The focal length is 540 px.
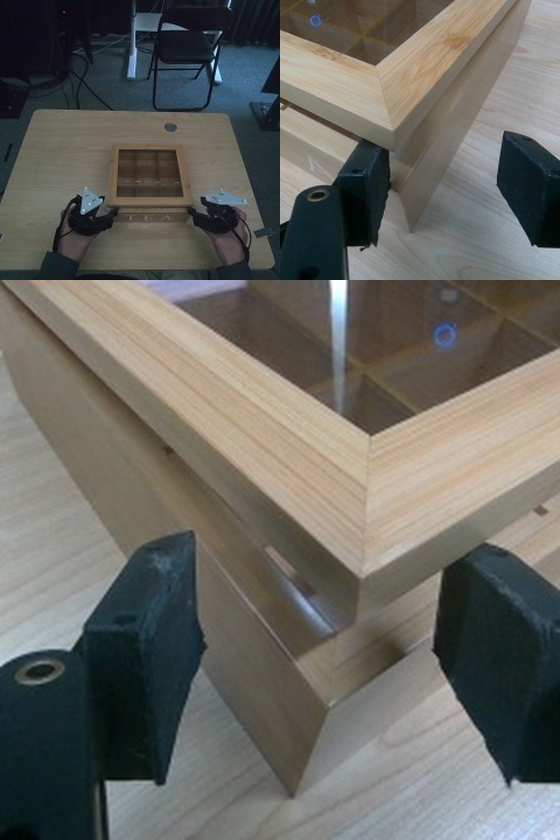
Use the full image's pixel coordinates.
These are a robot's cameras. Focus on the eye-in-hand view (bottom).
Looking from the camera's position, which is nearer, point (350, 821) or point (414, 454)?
point (414, 454)

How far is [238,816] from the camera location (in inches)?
6.27

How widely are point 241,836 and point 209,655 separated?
5.4cm

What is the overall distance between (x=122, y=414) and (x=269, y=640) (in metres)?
0.080

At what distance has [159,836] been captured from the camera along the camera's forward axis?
0.154 metres

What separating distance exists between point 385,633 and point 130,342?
8.1cm

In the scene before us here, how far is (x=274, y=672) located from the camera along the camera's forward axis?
0.405 feet

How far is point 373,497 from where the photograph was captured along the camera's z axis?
84mm

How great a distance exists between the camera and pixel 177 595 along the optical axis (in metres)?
0.085

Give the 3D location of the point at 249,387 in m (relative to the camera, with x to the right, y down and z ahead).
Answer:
(-0.006, -0.033, 0.101)

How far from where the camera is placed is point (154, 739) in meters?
0.075

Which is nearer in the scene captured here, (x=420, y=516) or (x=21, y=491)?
(x=420, y=516)

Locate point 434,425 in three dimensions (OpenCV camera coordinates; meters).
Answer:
(0.028, -0.024, 0.096)

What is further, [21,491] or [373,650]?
[21,491]

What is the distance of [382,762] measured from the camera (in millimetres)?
172

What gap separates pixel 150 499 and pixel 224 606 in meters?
0.041

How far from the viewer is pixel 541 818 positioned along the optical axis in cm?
16.6
